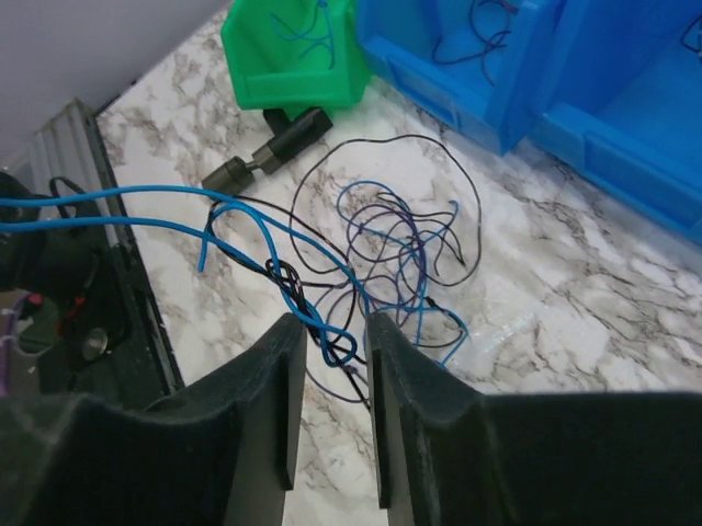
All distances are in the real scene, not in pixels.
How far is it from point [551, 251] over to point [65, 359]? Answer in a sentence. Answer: The Euclidean distance from point [551, 251] to point [65, 359] measures 0.438 m.
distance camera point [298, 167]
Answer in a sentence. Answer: From the viewpoint of this photo, point [298, 167] is 0.388 m away.
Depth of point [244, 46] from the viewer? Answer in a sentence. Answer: Point [244, 46] lies at roughly 0.383 m from the camera.
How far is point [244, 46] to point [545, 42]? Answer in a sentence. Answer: A straight line from point [244, 46] to point [545, 42] would be 0.266 m long.
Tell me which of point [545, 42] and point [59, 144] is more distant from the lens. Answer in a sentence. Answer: Given point [545, 42] and point [59, 144], the farther one from the lens is point [59, 144].
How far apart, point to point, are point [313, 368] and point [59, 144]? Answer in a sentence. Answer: The straight-line distance between point [313, 368] and point [59, 144] is 0.493 m.
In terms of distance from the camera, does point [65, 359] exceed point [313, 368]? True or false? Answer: True
